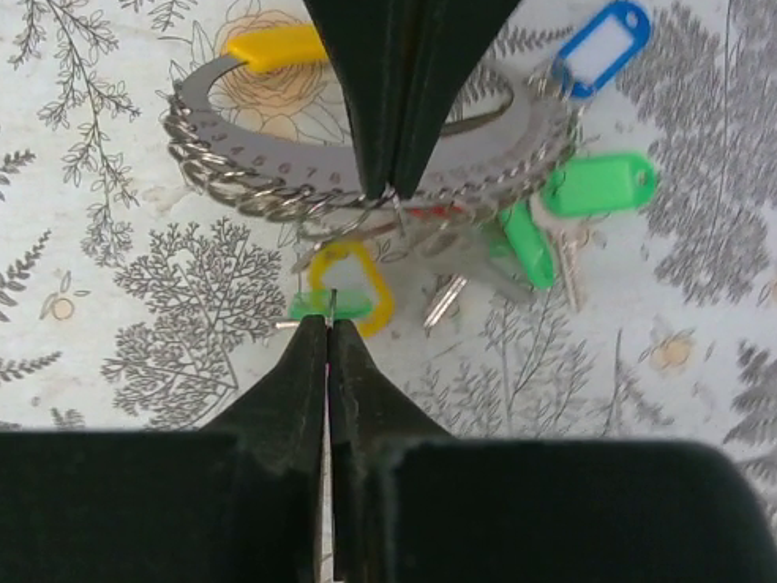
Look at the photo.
Length of the blue tag @ [589, 59]? Answer in a sentence.
It's 1.7 inches long.

What would you say the width of the blue tag @ [589, 59] is? Tell me briefly.
Looks like 0.9 inches.

How far from the camera would you say the blue tag @ [589, 59] is? Tell me briefly.
9.5 inches or so.

